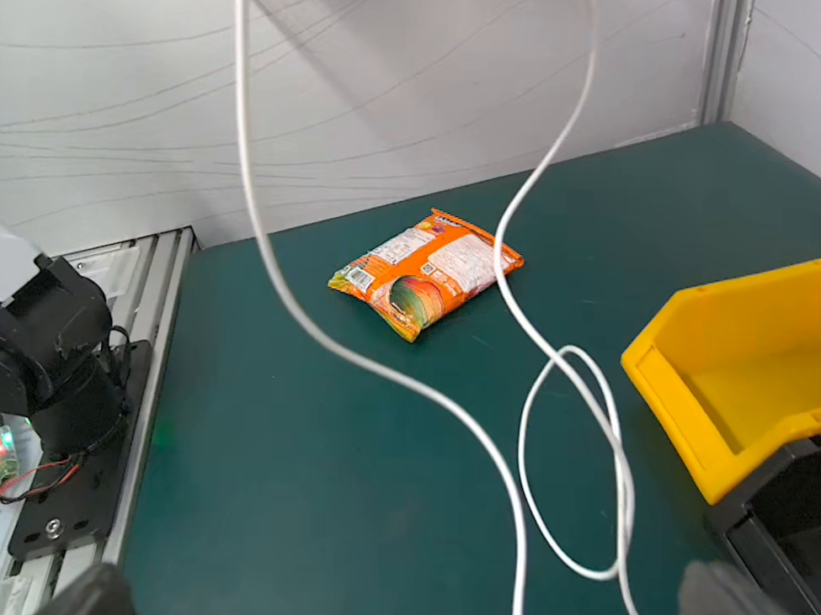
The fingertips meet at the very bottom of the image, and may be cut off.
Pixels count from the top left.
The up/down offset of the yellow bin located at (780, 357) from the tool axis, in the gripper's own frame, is 16 cm down.
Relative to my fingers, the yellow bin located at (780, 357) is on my right.
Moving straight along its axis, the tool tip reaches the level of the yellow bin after 30 cm.
